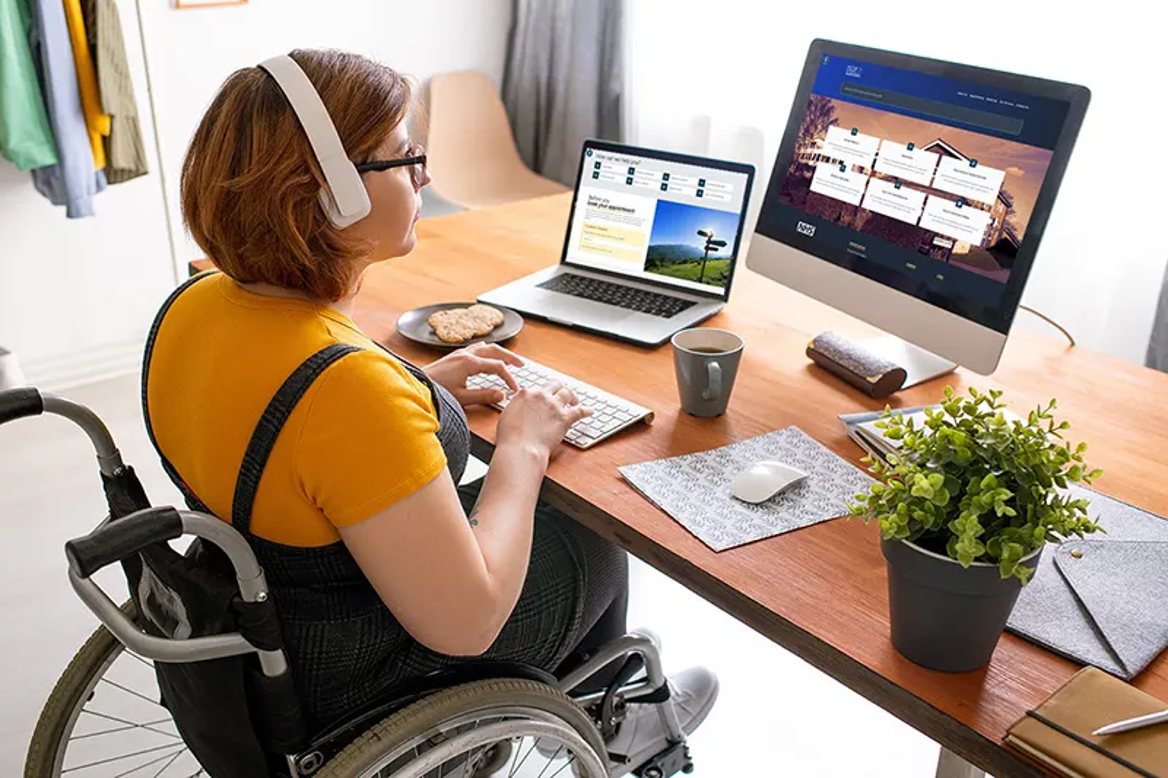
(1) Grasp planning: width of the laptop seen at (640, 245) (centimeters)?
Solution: Around 32cm, I'd say.
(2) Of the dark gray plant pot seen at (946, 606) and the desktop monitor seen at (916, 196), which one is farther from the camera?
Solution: The desktop monitor is the more distant one.
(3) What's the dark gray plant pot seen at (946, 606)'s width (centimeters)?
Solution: Somewhere near 13cm.
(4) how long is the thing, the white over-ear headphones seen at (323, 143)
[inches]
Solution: Around 8in, longest side.
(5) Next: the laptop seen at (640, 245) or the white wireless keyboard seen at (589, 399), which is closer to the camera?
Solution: I'd say the white wireless keyboard.
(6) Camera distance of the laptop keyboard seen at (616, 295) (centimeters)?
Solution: Close to 271cm.
